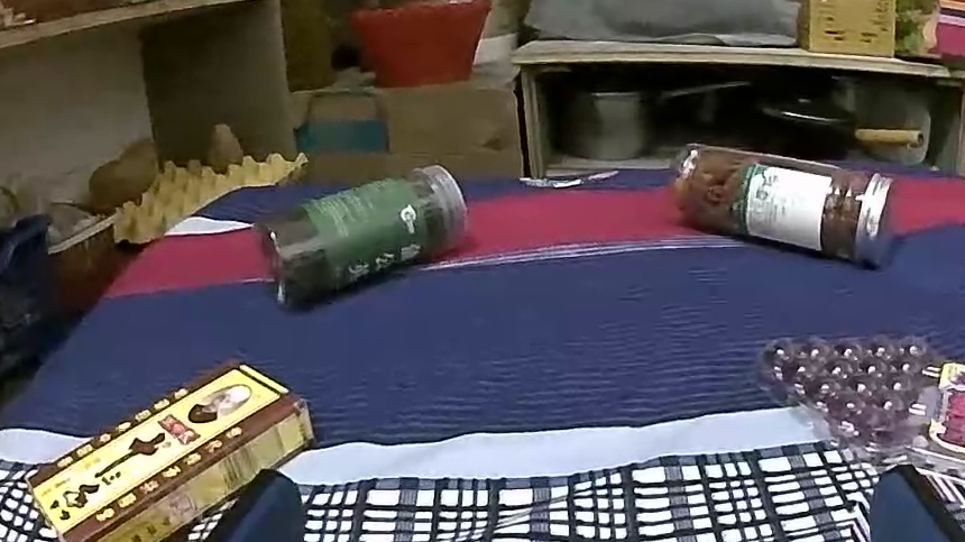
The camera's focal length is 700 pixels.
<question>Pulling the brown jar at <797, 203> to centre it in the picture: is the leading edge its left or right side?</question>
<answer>left</answer>
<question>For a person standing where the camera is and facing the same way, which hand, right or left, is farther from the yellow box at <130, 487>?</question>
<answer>right</answer>
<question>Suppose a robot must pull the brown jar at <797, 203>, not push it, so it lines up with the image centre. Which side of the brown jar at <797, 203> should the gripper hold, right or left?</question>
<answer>left</answer>
